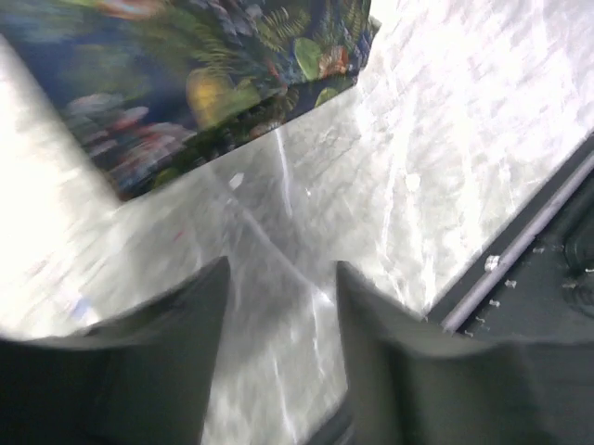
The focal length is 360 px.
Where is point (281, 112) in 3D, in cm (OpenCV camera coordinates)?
(-0.7, -5.4, 17.4)

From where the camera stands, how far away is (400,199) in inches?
8.32

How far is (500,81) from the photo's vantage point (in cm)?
24.1

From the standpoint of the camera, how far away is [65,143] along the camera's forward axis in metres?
0.141

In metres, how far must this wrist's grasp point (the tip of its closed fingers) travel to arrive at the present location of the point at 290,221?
0.039

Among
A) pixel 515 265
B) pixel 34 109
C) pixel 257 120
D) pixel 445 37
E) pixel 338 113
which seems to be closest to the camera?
pixel 34 109

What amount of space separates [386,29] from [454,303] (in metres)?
0.172

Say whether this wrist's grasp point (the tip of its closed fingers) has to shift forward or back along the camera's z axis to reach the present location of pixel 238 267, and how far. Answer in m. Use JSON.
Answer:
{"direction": "forward", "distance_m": 0.024}

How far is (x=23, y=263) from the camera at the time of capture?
0.137 metres

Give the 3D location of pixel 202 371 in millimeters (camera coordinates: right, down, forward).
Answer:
(-28, 44, 107)

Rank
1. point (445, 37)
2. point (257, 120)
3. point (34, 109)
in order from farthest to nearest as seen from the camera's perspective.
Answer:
point (445, 37) > point (257, 120) > point (34, 109)

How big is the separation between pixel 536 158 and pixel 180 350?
0.918 feet

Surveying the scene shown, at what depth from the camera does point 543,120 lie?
0.861 feet

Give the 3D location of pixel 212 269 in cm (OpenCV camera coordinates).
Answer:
(-3.0, 1.6, 12.9)

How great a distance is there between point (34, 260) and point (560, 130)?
1.114 feet

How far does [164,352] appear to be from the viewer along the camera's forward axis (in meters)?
0.076

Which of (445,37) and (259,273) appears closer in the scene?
(259,273)

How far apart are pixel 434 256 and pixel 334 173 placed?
8.8 cm

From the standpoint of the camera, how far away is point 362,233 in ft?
0.661

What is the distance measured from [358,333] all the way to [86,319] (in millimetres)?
117

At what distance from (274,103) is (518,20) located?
19.7 cm

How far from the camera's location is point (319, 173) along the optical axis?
0.188 metres

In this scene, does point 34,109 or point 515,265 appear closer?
point 34,109

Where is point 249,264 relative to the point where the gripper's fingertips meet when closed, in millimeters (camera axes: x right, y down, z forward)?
(-17, 1, 26)

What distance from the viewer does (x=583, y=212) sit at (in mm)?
284

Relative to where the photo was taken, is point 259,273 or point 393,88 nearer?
point 259,273

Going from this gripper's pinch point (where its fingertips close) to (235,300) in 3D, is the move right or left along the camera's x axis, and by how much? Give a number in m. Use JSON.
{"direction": "left", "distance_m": 0.023}
